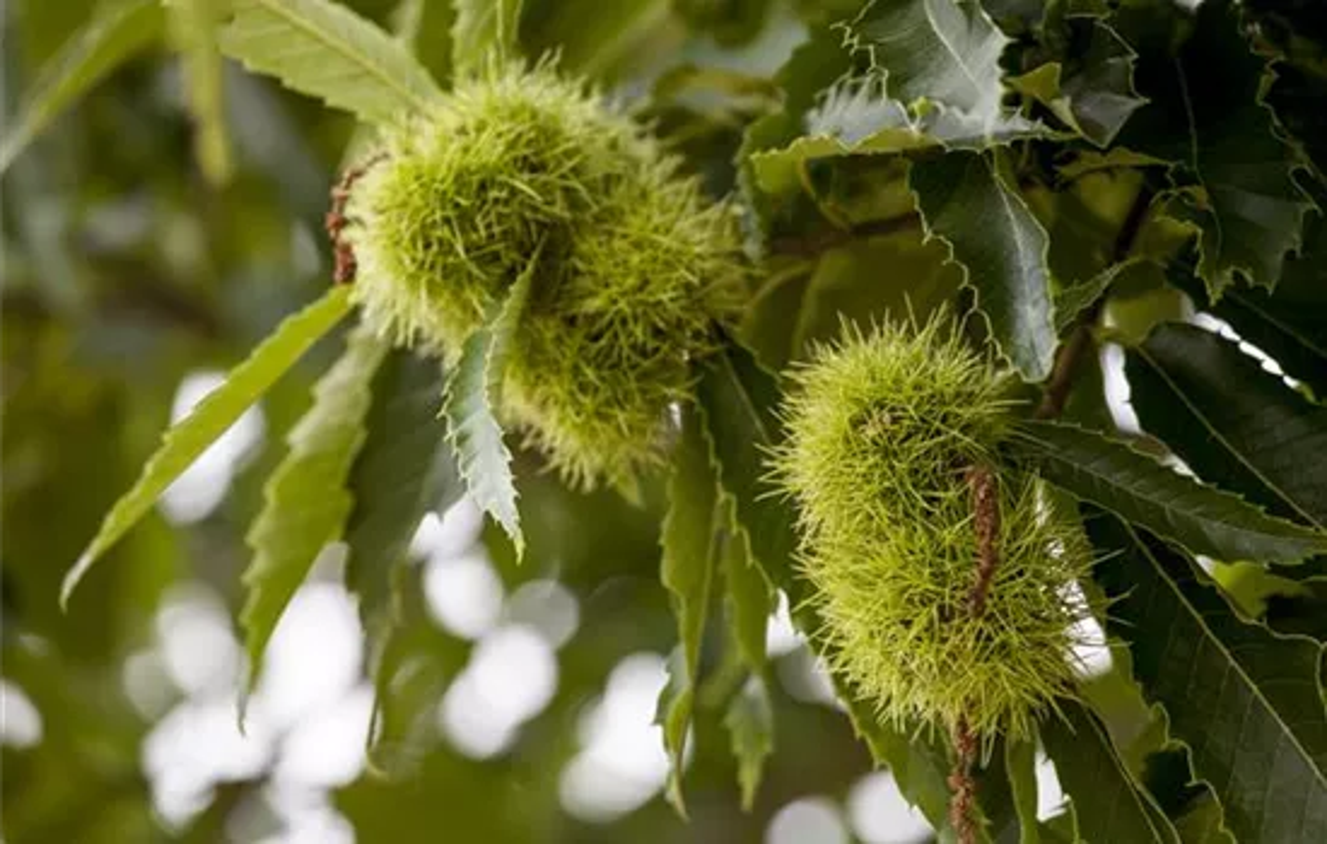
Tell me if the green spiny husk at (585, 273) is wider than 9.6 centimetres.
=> nope
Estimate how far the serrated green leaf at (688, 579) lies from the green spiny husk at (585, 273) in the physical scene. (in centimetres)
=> My estimate is 7.2 centimetres.
